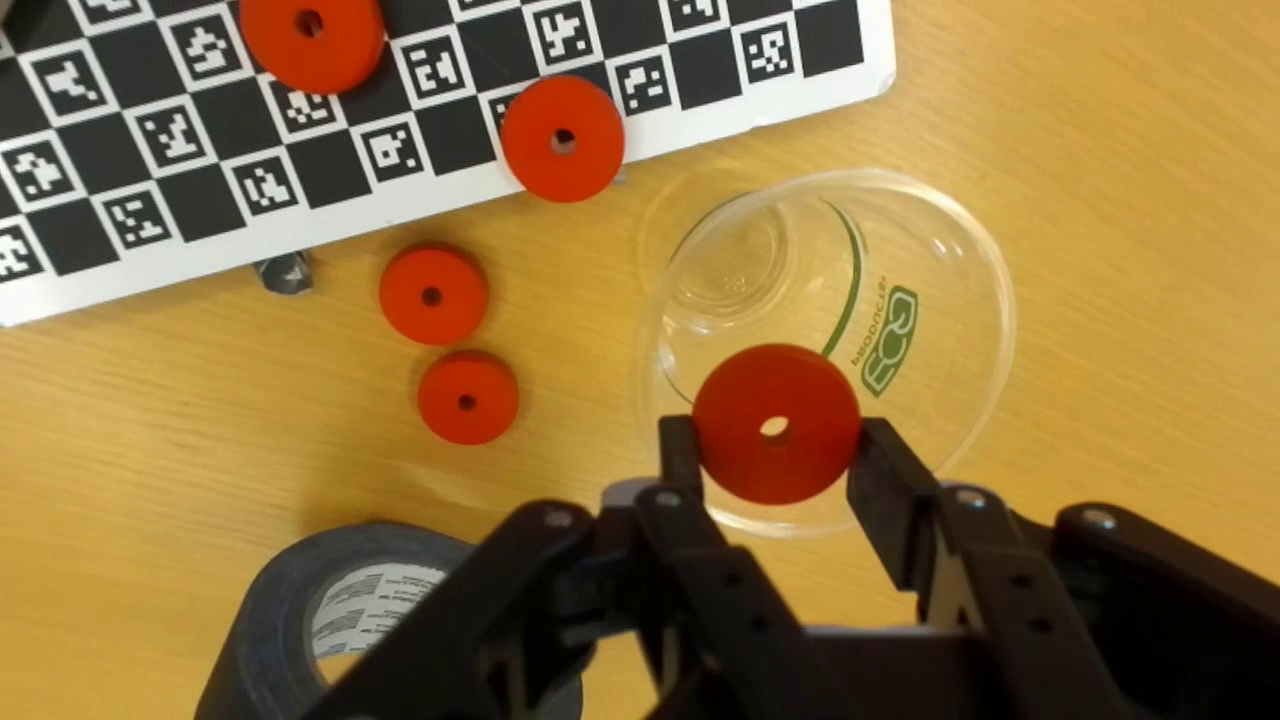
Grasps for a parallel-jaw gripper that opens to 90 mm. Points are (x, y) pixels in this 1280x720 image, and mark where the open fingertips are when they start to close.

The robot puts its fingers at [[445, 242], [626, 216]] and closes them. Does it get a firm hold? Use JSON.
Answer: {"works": false, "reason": "slips"}

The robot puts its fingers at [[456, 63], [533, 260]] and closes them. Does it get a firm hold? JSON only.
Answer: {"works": false, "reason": "slips"}

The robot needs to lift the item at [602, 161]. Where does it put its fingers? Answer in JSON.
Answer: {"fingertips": [[468, 156], [654, 123]]}

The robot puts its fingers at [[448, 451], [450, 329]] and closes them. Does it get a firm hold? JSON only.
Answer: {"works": false, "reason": "blocked"}

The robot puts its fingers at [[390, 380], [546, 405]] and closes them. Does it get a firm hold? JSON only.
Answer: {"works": true}

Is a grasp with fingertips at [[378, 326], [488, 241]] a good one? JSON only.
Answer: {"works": true}

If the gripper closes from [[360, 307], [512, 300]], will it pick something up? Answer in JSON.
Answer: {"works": true}

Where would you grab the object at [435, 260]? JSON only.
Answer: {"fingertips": [[353, 258], [512, 319]]}

